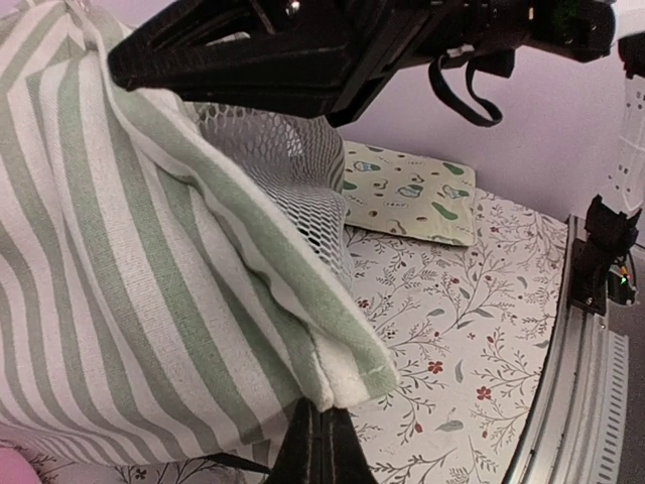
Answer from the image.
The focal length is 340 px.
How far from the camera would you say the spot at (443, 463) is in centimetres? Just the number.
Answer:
25.6
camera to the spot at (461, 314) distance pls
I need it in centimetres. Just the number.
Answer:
40.9
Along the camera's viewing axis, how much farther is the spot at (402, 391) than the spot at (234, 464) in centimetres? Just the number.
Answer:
6.9
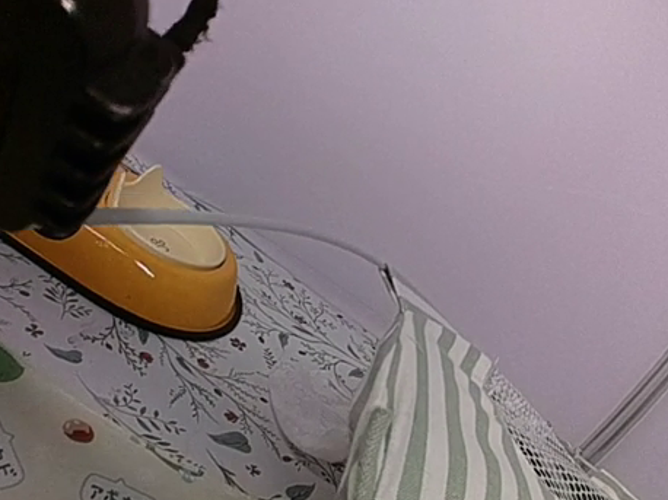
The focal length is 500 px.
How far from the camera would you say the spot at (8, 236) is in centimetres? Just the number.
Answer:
34.8
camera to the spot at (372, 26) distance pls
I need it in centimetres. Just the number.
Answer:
62.2
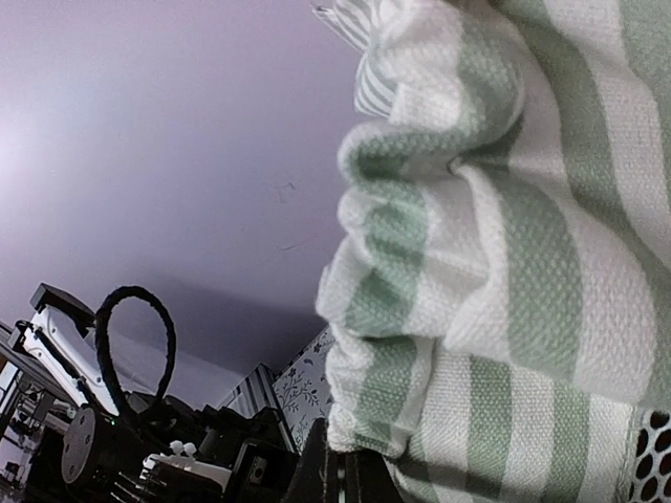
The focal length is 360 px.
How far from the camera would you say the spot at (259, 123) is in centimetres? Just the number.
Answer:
54.9
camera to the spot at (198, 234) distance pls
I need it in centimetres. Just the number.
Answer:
56.8
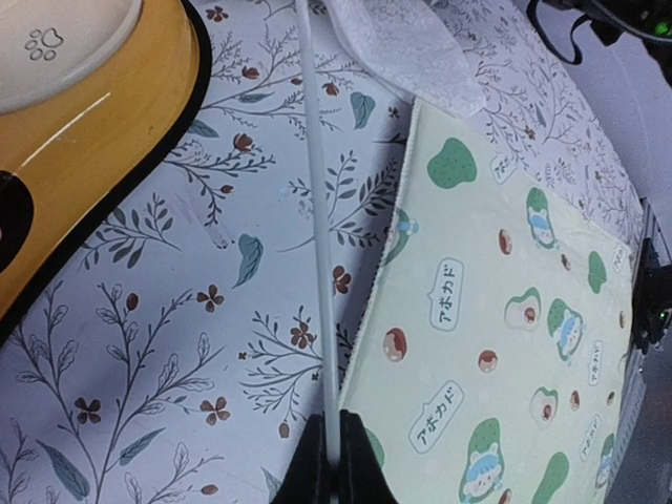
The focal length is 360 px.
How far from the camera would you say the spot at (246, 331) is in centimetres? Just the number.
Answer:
16.7
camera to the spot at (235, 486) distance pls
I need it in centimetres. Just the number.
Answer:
14.4
